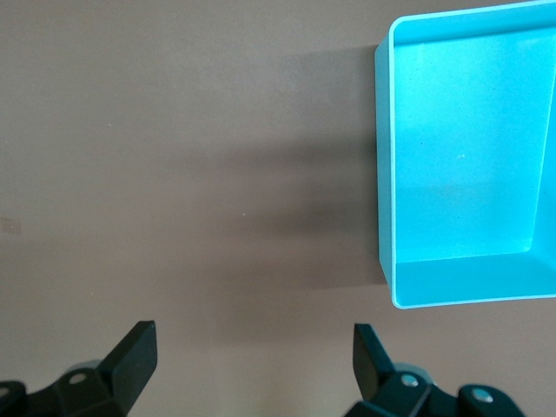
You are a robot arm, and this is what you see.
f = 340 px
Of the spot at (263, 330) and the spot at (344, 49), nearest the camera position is the spot at (344, 49).
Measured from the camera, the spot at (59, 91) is 434 mm away.
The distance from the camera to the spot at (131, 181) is 466 mm.
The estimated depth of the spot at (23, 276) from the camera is 513 mm.
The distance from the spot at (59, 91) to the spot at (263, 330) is 443 mm.
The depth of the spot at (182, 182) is 465 mm.
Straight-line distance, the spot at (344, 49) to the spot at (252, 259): 307 mm.
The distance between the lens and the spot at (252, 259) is 495 mm.
